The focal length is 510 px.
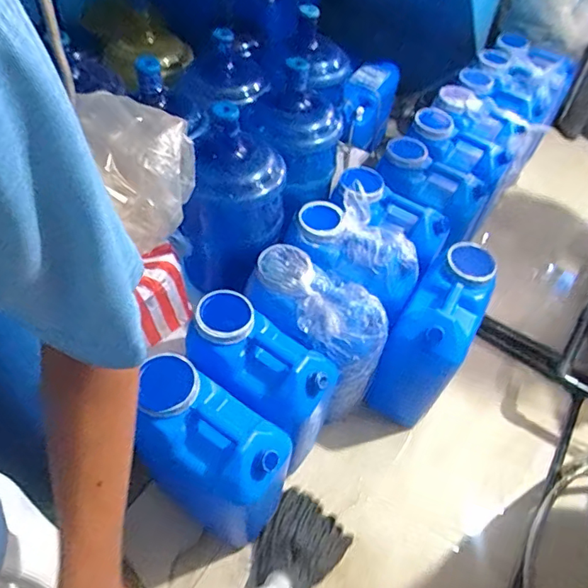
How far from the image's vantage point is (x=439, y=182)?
153.9 centimetres

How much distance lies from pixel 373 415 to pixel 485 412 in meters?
0.342

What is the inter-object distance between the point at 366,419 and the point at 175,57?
118.1 cm

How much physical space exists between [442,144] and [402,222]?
0.474 meters

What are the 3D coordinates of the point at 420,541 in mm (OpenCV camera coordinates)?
(320, 626, 1283)

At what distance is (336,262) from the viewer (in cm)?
129.0

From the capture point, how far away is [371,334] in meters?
1.099

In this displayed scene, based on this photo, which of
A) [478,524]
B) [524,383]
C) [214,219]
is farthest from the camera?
[524,383]

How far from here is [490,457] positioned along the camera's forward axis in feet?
4.719

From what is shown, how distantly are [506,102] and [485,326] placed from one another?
0.865m

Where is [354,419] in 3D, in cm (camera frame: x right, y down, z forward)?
(17.5, 36.5, 146.9)

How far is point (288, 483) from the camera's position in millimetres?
1298

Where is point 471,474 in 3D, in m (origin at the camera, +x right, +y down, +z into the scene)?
(0.495, 0.504, 1.408)

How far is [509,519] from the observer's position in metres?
1.352

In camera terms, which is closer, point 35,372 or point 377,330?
point 35,372

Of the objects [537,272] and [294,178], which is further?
[537,272]

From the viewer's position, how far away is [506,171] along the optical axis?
1.700 m

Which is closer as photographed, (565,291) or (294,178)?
(294,178)

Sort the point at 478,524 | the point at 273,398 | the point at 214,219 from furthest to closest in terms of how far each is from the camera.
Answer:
1. the point at 478,524
2. the point at 214,219
3. the point at 273,398

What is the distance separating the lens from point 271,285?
1.175m

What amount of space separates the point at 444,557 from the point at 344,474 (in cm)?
31.4

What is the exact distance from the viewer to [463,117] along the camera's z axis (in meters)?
1.731

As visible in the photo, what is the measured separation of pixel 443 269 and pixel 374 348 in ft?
1.133
